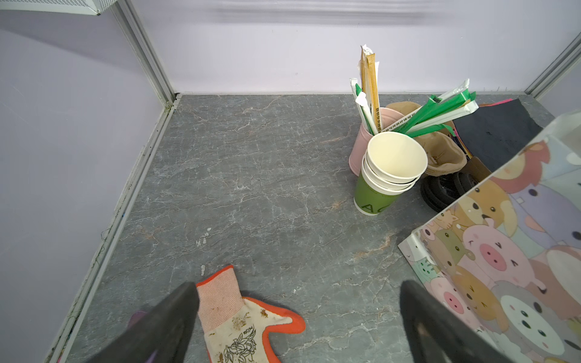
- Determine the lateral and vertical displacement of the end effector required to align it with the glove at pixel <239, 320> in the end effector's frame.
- 3.1 inches left and 8.5 inches down
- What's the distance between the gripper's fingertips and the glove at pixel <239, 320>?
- 10.1 inches
